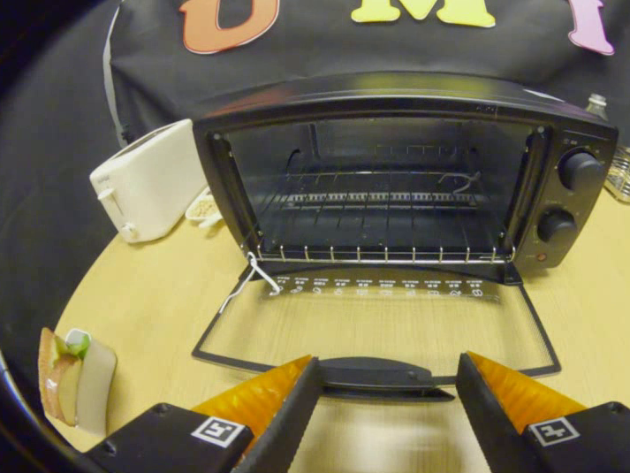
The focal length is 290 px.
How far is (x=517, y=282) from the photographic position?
216 mm

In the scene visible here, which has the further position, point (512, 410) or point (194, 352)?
point (194, 352)

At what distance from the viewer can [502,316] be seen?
0.689 ft

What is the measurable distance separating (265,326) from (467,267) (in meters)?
0.206

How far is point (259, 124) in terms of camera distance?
0.588 ft

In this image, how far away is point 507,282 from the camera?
8.56 inches

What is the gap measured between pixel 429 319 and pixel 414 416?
0.344 feet

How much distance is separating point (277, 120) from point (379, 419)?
9.93 inches

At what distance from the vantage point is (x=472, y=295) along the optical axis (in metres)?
0.240

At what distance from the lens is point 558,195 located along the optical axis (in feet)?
0.509

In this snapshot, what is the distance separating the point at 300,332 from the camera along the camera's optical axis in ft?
0.826

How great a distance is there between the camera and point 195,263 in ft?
1.275

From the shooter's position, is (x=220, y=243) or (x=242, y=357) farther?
(x=220, y=243)

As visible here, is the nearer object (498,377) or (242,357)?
(498,377)

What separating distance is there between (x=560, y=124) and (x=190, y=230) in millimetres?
519

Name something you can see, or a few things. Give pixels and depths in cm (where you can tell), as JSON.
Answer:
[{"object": "small dish", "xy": [203, 209], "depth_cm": 44.7}, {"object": "white string", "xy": [268, 279]}, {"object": "toaster oven", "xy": [402, 179]}]

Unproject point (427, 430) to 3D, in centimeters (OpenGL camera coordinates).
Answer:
(6.9, -16.1, -14.7)

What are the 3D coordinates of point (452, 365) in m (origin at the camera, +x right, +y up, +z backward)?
(0.105, -0.121, -0.187)
